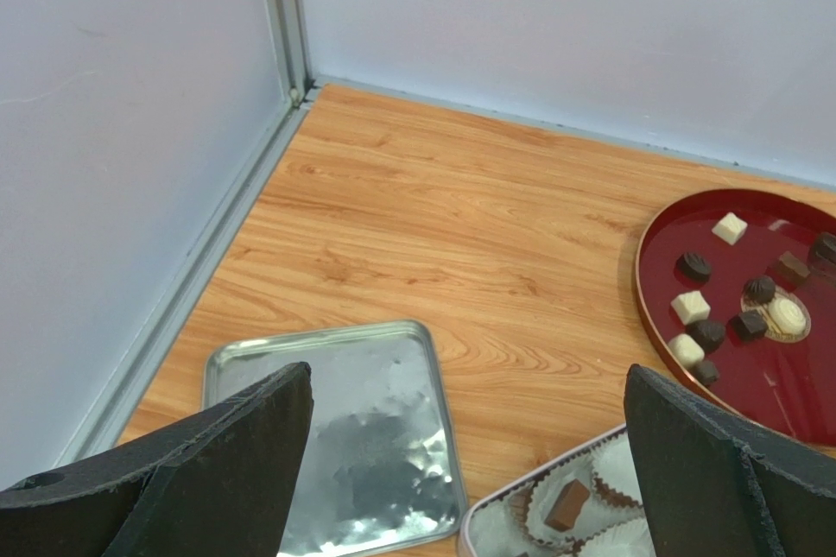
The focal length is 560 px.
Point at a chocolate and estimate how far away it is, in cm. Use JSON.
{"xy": [564, 511], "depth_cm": 40.2}
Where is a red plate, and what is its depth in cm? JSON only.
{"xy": [791, 384], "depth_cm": 50.9}
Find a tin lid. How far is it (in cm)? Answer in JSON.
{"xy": [380, 496], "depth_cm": 41.6}
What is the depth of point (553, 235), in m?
0.59
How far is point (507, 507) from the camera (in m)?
0.40
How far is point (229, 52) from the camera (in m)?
0.57
